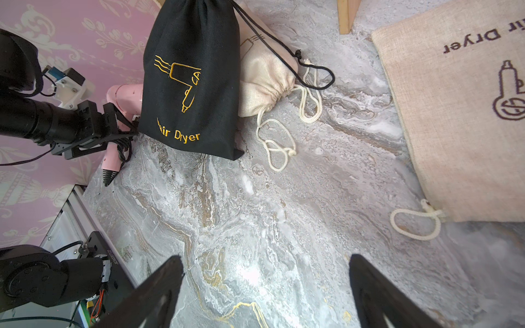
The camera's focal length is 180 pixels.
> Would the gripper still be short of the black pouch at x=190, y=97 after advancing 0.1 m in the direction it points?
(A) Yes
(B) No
A
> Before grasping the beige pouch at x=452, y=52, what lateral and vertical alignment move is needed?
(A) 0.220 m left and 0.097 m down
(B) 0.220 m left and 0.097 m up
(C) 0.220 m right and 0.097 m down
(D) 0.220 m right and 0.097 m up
D
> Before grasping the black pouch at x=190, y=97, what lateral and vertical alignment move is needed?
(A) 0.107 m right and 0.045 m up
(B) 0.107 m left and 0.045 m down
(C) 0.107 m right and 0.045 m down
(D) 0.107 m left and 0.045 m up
D
